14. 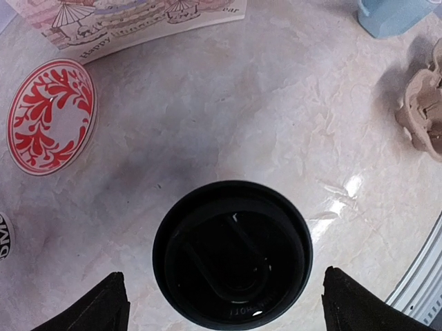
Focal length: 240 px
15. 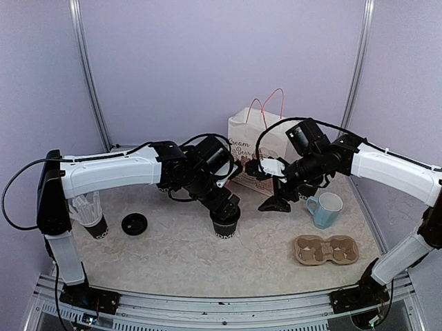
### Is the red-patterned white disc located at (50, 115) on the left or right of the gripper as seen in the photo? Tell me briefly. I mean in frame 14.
That's left.

